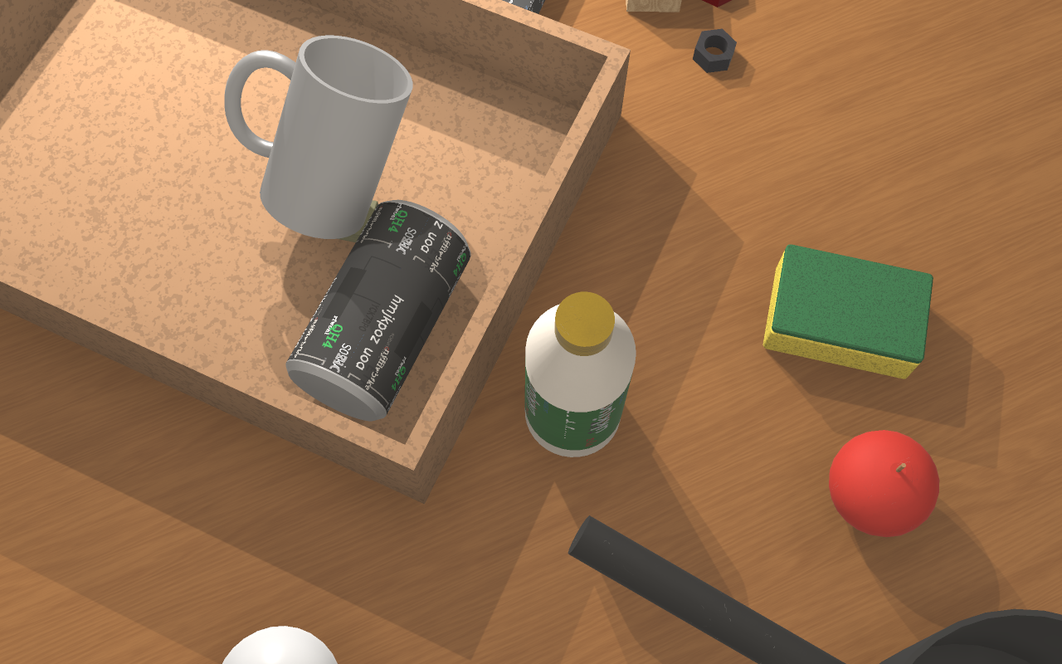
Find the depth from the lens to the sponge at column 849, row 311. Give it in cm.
Close to 70.5 centimeters.

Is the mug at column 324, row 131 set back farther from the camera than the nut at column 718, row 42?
no

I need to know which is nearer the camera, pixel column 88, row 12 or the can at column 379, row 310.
Should be the can at column 379, row 310.

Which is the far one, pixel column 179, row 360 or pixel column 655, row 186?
Pixel column 655, row 186 is deeper.

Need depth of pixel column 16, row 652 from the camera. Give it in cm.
Looks like 65.7 centimeters.

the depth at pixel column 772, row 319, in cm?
71.3 centimeters.

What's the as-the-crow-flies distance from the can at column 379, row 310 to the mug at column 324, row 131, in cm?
Estimated: 10.6 centimeters.

